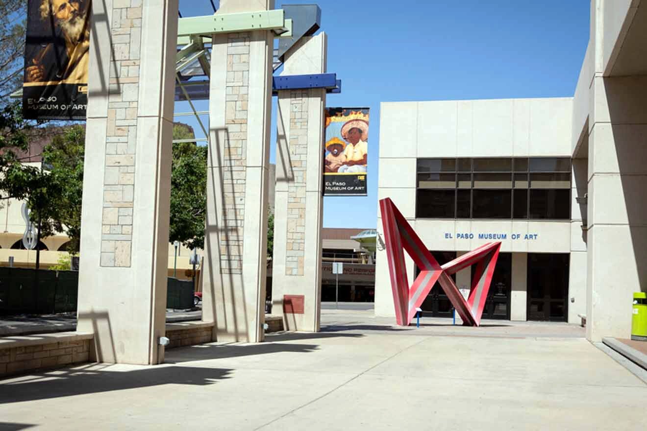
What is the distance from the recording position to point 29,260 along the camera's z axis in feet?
200

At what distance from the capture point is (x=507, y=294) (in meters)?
37.0

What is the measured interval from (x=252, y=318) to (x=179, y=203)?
19561mm

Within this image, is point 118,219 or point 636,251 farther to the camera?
point 636,251

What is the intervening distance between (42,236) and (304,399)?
41959 mm

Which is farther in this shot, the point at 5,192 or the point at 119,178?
the point at 5,192

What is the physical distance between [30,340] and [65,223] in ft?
106

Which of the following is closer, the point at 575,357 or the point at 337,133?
the point at 575,357

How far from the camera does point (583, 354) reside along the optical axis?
17.2m

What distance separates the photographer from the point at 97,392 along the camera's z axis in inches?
371

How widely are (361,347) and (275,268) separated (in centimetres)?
797

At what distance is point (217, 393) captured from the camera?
31.6 feet

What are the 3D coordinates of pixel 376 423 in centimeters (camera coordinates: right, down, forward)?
(55, 217, 780)

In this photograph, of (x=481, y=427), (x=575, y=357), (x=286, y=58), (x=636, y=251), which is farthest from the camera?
(x=286, y=58)

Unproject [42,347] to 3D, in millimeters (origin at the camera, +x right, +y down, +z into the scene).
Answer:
(-4255, 2003, 11367)

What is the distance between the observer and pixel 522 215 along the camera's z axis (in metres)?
36.3

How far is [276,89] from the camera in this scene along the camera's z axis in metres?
25.4

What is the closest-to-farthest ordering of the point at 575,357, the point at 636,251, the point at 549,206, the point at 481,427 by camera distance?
the point at 481,427 → the point at 575,357 → the point at 636,251 → the point at 549,206

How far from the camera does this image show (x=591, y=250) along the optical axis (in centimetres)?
2156

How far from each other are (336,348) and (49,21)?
9094 mm

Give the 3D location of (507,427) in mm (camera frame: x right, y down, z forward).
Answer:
(1905, 2206, 7781)

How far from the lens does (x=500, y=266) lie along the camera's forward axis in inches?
1457

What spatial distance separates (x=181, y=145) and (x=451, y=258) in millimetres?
16813
